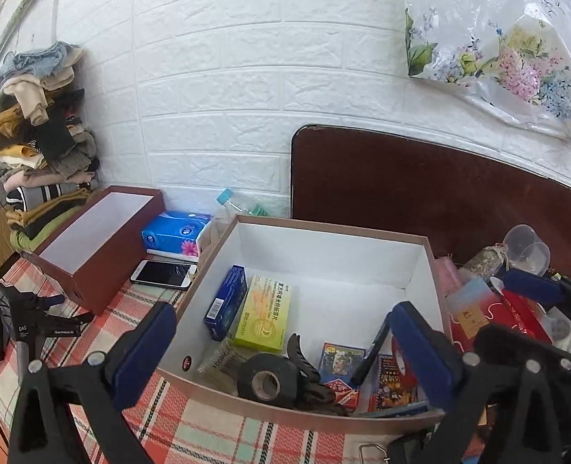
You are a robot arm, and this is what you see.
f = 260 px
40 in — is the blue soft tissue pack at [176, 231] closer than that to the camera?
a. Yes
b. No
a
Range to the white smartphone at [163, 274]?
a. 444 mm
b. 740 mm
a
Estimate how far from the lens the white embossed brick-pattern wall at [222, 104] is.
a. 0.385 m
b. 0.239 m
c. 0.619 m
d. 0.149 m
a
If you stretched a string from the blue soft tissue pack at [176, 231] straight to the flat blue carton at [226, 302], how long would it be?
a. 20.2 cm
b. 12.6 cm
a
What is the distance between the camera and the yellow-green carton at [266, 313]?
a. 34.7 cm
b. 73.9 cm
a
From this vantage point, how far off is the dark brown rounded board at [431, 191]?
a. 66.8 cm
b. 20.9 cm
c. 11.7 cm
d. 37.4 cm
d
